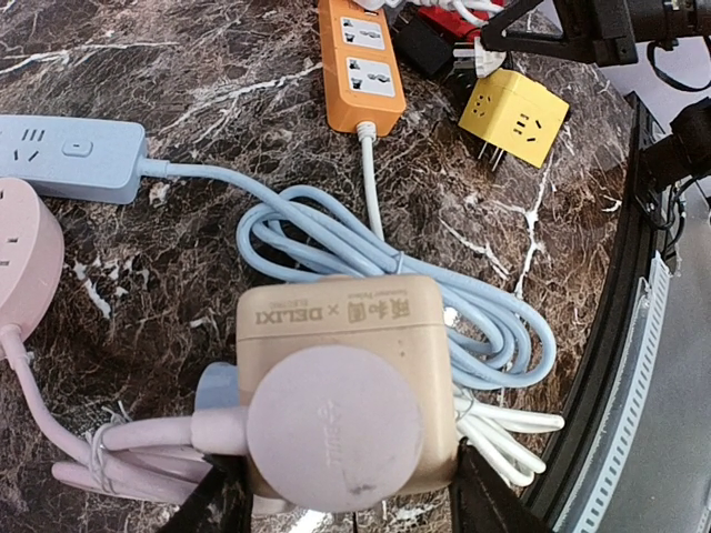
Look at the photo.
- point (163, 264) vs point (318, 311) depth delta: 10.6cm.
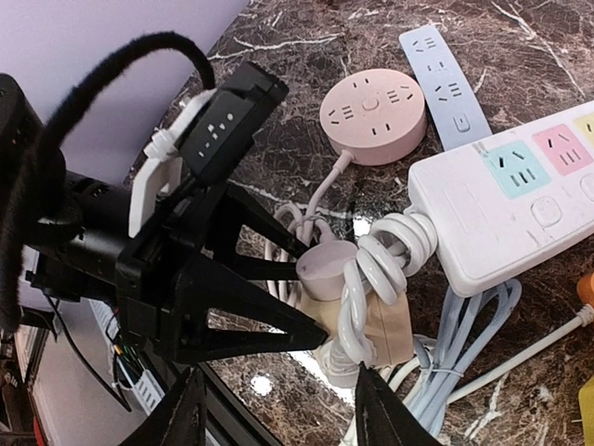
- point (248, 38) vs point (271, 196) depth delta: 13.8cm.
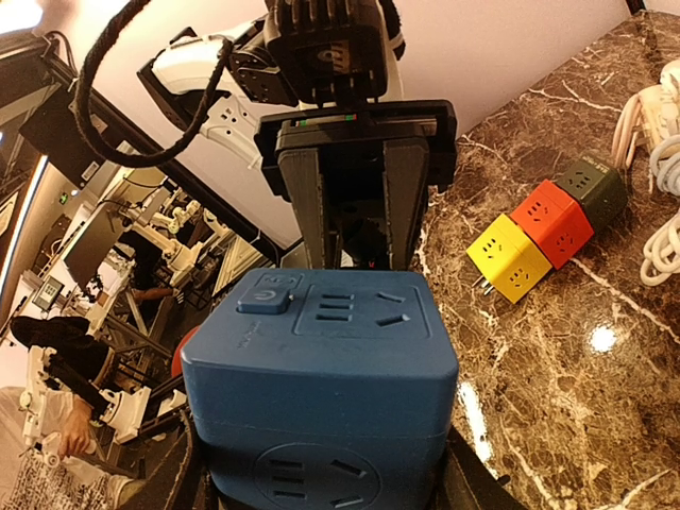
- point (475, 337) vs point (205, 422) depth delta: 29.4cm.
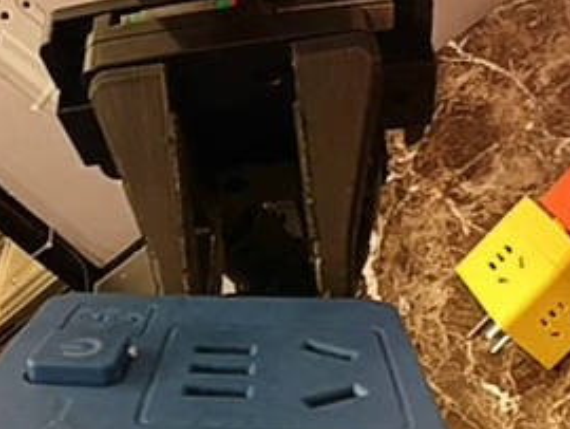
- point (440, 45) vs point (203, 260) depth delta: 55.0cm.
